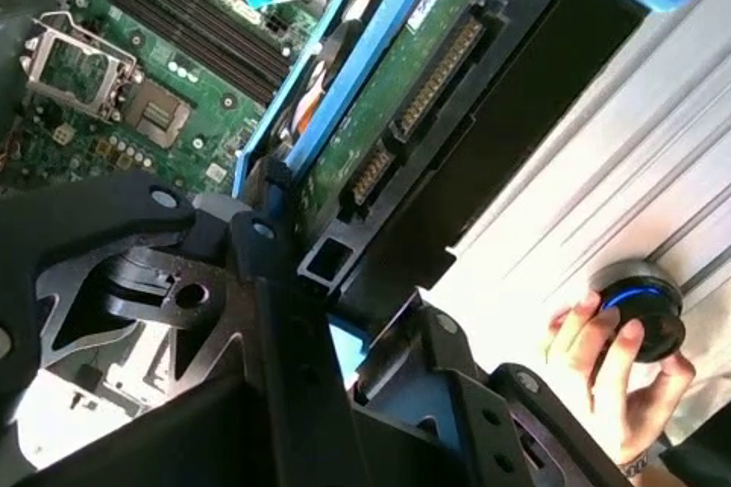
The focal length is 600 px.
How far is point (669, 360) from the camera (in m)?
0.45
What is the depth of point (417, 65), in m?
0.11
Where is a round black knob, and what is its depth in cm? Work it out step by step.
Pixel: (639, 289)
Edges: (616, 264), (675, 350)
Span in pixels = √((675 - 616)² + (350 - 264)²) = 104 px
Actual span ≈ 7.4 cm
Depth = focal length × actual span / span in pixels = 600 × 7.4 / 104 = 42.7 cm
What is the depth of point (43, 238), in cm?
8.7
